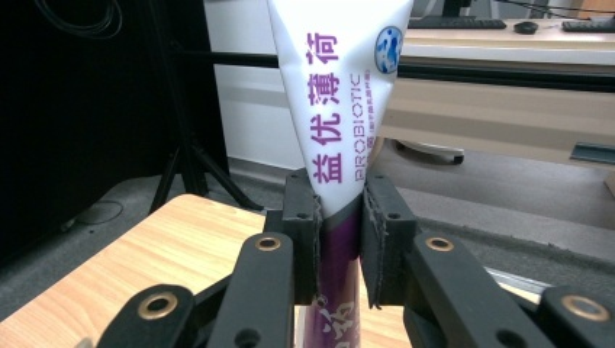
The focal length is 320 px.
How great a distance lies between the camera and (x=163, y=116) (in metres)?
1.466

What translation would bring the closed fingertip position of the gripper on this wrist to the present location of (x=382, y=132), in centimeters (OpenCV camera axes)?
(31.5, -18.3, 124.6)

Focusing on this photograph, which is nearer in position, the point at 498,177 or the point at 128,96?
the point at 128,96

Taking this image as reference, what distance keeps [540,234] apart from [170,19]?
1.664 metres

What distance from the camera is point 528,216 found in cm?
135.7

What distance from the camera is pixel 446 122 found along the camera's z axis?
4.011 feet

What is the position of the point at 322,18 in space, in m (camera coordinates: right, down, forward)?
(0.004, -0.037, 0.074)

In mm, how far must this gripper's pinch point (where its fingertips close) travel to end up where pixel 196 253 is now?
387

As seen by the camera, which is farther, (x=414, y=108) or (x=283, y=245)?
(x=414, y=108)

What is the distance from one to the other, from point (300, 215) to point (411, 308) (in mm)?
34

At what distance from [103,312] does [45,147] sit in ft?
3.410

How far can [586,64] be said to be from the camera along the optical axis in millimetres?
865

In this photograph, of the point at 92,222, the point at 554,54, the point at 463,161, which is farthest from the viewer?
the point at 463,161

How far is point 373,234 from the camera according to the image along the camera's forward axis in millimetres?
80

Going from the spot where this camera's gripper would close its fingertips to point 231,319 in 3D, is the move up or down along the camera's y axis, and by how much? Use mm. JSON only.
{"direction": "down", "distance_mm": 17}

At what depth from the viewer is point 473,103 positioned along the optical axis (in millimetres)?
1151

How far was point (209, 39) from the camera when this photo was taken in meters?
1.201

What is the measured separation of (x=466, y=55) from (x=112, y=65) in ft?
4.162

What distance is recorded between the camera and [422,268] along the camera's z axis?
6.5 centimetres

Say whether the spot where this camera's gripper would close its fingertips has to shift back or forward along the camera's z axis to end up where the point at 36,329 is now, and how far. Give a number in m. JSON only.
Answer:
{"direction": "forward", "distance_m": 0.242}

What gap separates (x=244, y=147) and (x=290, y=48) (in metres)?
1.610

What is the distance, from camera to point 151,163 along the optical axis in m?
1.509

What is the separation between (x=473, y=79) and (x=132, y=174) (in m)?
1.425

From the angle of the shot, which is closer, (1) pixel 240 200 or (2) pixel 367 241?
(2) pixel 367 241

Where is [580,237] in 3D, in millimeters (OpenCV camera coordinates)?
(1086, 252, 1240)

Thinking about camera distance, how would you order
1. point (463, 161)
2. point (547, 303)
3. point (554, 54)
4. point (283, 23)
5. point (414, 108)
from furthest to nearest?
point (463, 161) → point (414, 108) → point (554, 54) → point (283, 23) → point (547, 303)

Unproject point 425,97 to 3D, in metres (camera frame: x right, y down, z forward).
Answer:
(0.457, -0.292, 1.211)
